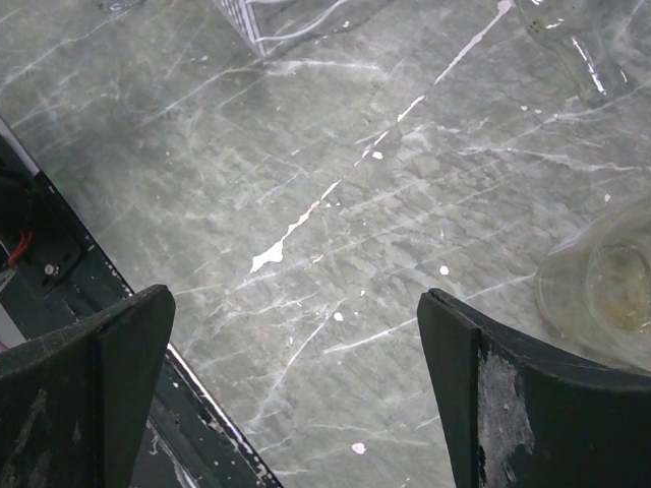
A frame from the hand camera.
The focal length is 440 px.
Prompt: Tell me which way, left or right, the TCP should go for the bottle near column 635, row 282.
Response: right

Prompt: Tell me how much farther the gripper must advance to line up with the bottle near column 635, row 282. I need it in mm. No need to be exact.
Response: about 102 mm

